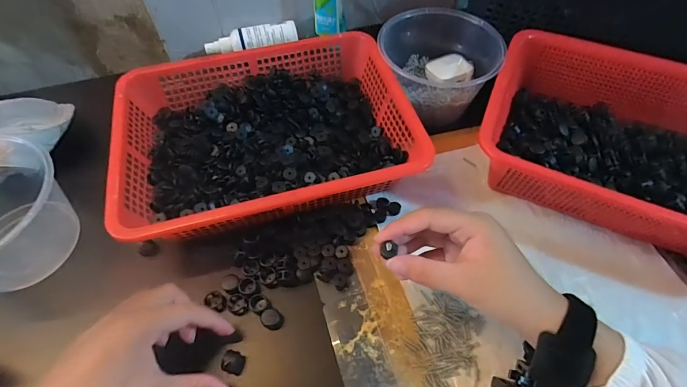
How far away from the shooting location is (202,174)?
1.271 feet

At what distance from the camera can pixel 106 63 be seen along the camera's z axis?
63.2cm

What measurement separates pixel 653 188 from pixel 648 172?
2.3 cm

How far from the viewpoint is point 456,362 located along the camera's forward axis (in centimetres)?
31.7

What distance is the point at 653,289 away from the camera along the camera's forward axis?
0.356 metres

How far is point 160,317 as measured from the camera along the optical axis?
28.2 centimetres

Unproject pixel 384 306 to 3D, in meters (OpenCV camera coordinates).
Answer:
(0.038, 0.105, 0.347)

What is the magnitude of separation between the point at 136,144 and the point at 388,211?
27.3 cm

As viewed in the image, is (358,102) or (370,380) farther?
(358,102)

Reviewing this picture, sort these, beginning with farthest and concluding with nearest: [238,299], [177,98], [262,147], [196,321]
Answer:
[177,98]
[262,147]
[238,299]
[196,321]

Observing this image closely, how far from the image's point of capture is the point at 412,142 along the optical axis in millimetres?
379

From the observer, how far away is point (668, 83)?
0.424 meters

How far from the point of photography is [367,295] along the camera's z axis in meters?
0.353

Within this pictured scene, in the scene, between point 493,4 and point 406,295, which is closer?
point 406,295

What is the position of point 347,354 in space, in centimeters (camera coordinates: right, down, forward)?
(0.4, 14.0, 32.6)

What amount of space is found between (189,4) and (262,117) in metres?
0.203

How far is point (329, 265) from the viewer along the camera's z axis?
1.187ft

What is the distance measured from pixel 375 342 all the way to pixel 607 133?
0.352m

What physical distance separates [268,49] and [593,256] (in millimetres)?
425

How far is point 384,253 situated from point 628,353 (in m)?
0.180

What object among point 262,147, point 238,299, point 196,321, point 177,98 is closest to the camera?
point 196,321

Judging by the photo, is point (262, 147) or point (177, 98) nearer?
point (262, 147)

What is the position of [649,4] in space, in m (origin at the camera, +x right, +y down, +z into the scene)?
(0.358, -0.221, 0.431)
